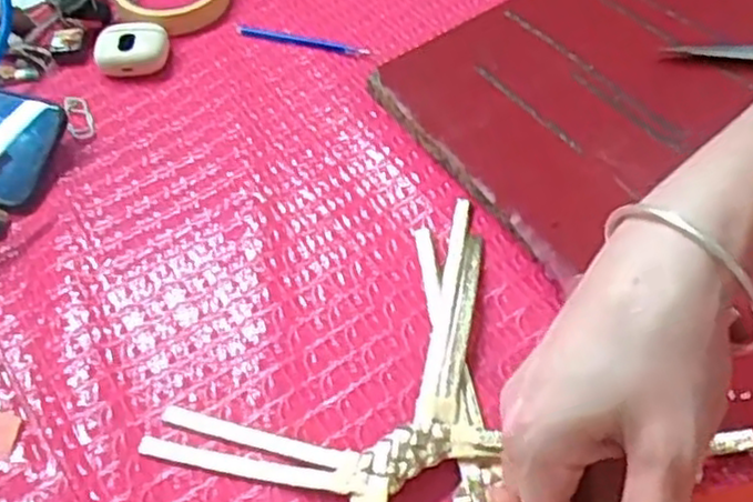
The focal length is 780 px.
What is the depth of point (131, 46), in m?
0.557
